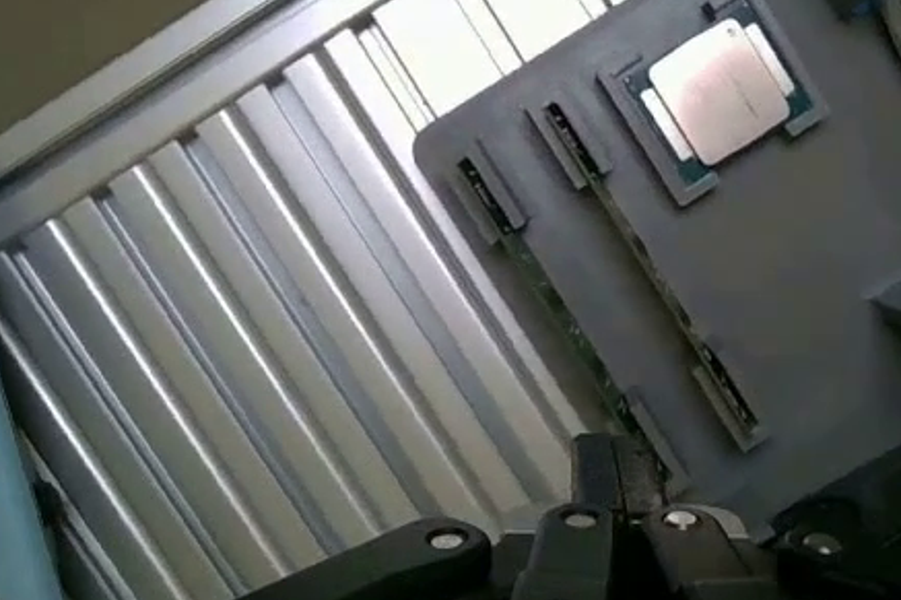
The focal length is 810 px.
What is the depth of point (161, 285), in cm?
31.6
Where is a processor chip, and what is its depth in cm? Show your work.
Position in the image: (718, 89)
Opposite edges: (693, 38), (756, 139)
Span in pixels = √((756 - 693)² + (139 - 38)²) = 119 px
True span ≈ 4.2 cm
Distance from the camera = focal length · true span / span in pixels = 810 · 4.2 / 119 = 28.6 cm
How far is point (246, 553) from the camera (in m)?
0.318
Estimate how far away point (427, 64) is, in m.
0.310
